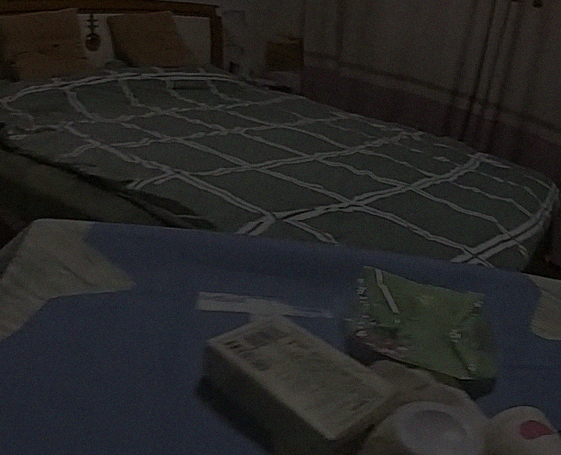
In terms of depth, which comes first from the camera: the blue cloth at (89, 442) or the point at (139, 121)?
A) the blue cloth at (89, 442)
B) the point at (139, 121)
A
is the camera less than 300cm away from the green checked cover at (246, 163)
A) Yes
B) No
A
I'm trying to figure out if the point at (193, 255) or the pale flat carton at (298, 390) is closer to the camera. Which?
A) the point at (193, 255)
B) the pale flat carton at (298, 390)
B
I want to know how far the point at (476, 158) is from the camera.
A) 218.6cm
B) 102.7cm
A
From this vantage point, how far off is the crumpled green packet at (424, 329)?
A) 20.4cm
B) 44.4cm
B
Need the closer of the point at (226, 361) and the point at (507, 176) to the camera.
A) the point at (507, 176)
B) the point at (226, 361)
B
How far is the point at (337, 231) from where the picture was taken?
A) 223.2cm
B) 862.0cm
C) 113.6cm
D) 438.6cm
C
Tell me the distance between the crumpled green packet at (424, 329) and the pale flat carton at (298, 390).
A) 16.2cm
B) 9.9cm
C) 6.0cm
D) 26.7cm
A
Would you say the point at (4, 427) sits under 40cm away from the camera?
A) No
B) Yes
B
